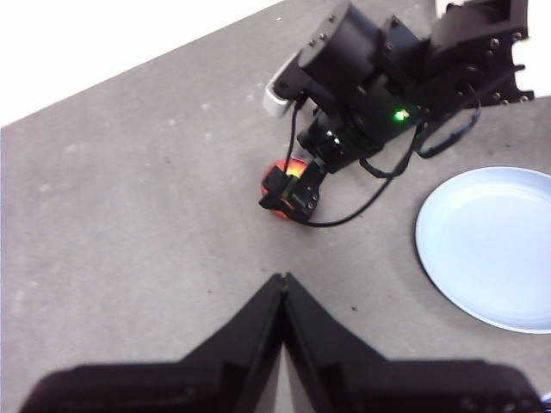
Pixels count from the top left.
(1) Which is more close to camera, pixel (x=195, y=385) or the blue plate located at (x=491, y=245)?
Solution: pixel (x=195, y=385)
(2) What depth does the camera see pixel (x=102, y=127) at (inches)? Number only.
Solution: 28.0
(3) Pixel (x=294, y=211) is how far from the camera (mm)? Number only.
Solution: 428
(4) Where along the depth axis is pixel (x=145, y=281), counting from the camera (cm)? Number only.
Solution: 52.4
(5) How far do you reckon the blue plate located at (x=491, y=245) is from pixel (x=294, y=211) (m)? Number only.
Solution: 0.227
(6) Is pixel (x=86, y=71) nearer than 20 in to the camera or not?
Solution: nope
